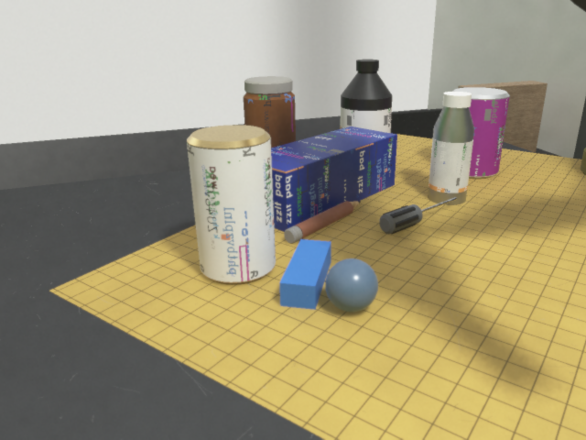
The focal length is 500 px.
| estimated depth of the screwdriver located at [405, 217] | 50.2 centimetres |
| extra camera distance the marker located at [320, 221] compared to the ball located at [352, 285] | 15.3 centimetres |
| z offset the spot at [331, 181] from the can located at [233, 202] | 15.7 centimetres |
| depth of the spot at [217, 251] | 40.5 centimetres |
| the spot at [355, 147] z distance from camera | 56.2 centimetres |
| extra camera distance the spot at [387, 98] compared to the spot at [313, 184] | 12.8 centimetres |
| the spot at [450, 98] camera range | 53.8 centimetres |
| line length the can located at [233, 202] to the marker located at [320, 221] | 14.4 centimetres |
